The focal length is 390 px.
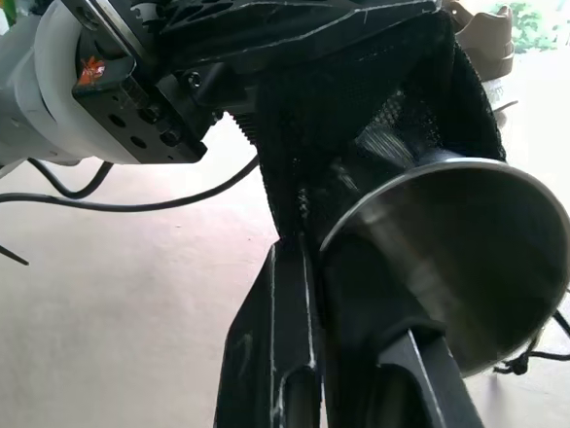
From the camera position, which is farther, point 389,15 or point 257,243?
point 257,243

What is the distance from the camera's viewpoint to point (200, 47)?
0.102 m

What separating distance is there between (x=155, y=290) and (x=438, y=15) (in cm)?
23.3

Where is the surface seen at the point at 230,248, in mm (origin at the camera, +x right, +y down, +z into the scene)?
(-40, 25, 281)

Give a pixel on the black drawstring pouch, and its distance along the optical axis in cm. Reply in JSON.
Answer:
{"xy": [357, 113], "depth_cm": 9.4}

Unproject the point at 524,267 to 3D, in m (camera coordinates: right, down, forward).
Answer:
(0.056, 0.012, 0.090)

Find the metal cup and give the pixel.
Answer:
(453, 265)

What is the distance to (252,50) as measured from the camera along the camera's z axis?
9.1 centimetres

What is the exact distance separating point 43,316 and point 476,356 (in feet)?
0.861

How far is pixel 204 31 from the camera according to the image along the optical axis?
100 millimetres

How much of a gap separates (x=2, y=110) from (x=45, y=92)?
0.108 ft

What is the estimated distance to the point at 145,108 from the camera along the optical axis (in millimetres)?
120

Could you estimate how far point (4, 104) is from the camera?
0.150 meters

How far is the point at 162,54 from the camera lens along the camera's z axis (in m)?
0.112

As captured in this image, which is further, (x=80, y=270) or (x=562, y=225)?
(x=80, y=270)

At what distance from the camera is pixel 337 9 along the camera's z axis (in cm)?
8.3

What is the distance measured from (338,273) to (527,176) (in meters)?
0.042

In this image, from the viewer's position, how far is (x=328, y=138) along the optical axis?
0.316ft

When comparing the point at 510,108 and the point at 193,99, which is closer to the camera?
the point at 193,99
